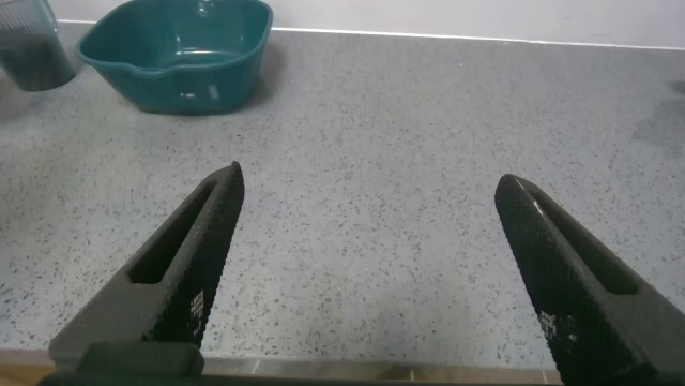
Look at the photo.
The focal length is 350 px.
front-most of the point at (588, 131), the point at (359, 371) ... The point at (359, 371).
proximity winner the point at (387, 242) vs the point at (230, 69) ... The point at (387, 242).
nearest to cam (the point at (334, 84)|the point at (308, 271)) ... The point at (308, 271).
